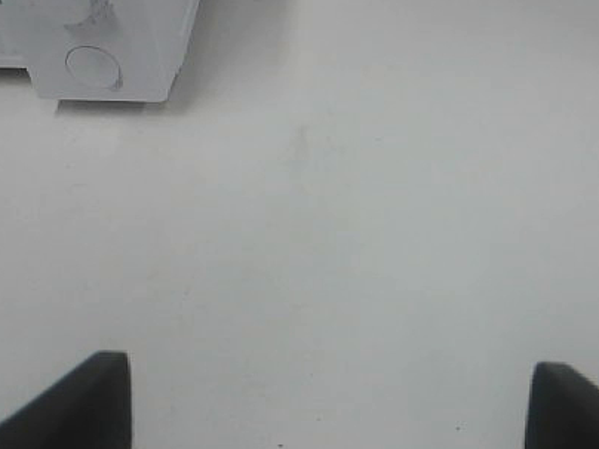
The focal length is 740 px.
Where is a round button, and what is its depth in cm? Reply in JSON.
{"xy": [91, 64], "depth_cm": 50.0}
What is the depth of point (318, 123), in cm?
52.8
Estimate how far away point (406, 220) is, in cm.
46.5
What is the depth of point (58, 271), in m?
0.442
